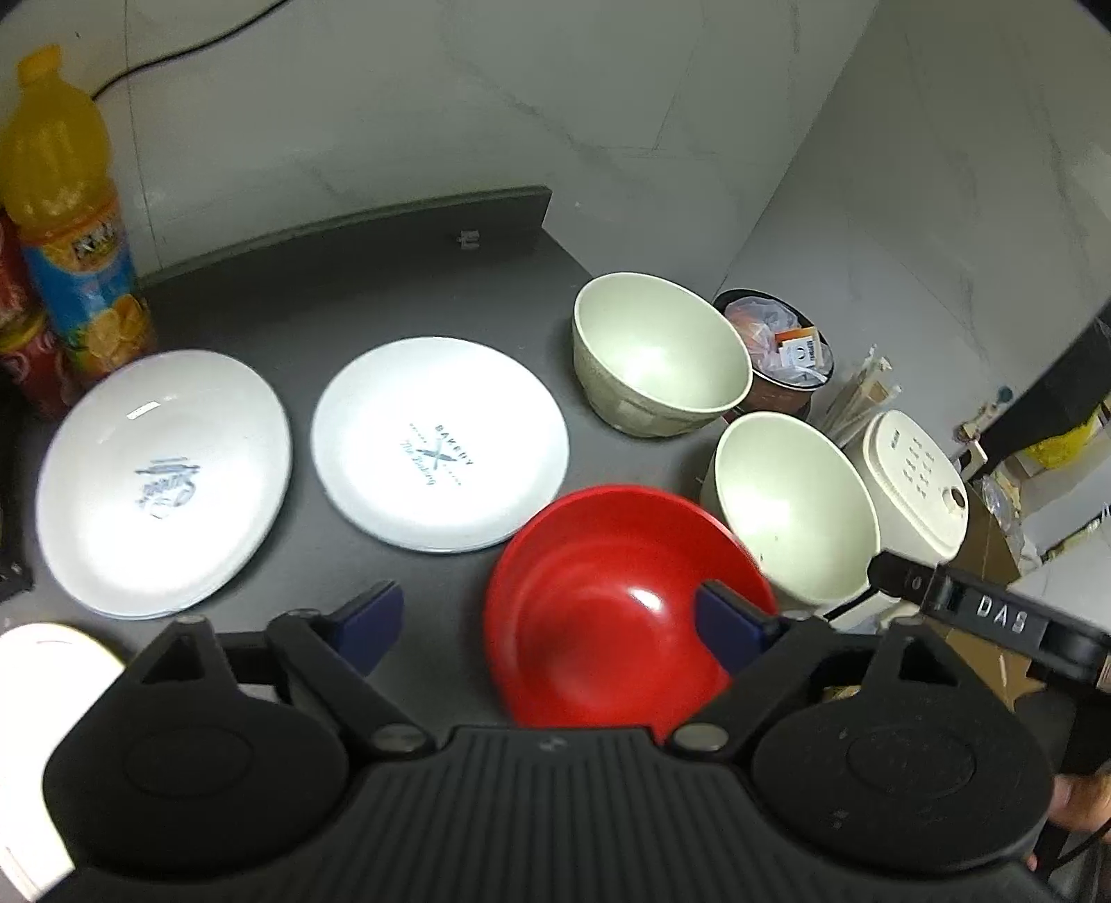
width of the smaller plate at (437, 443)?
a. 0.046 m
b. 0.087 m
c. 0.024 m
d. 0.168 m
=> d
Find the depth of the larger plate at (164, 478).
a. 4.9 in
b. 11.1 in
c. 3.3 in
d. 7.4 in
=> b
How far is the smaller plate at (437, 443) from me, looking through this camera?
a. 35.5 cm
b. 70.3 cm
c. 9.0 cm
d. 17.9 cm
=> a
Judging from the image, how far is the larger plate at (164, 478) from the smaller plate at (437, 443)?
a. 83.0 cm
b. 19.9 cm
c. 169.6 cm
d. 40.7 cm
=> b
